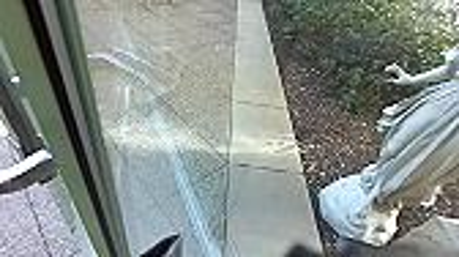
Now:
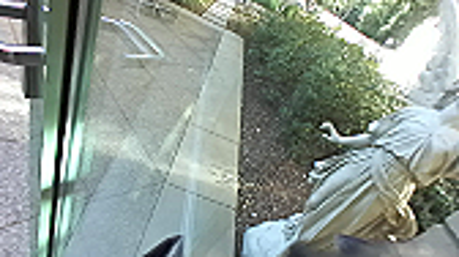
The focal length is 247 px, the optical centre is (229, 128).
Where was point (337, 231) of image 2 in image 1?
[426, 175]
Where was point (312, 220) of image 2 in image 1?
[394, 168]
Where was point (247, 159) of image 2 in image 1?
[299, 122]
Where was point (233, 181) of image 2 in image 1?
[293, 147]
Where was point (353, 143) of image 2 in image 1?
[427, 80]
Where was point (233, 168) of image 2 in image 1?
[289, 134]
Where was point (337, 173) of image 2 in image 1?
[414, 116]
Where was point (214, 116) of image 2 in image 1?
[254, 87]
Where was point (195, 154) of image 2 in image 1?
[248, 129]
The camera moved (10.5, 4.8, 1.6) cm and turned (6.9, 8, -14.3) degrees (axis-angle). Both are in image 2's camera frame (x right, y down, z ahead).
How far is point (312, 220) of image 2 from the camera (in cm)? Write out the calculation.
In image 1: (394, 168)
Lens distortion: small
Without the rotation = (394, 168) rotated by (-6.9, -8, 14.3) degrees = (336, 229)
Parallax in x = 336 − 312 = 24 px
Pixels from centre = 336 − 229 = 107 px
Depth = (focal length × move right − pixels from centre × move ahead) / parallax = (247 × 10.5 − 107 × 1.6) / 24 = (2593.5 − 171.2) / 24 = 2422.3 / 24 = 100.9 cm
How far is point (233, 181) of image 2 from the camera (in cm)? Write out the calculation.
In image 1: (293, 147)
Lens distortion: small
Without the rotation = (293, 147) rotated by (-6.9, -8, 14.3) degrees = (248, 187)
Parallax in x = 248 − 233 = 15 px
Pixels from centre = 248 − 229 = 19 px
Depth = (focal length × move right − pixels from centre × move ahead) / parallax = (247 × 10.5 − 19 × 1.6) / 15 = (2593.5 − 30.4) / 15 = 2563.1 / 15 = 170.9 cm
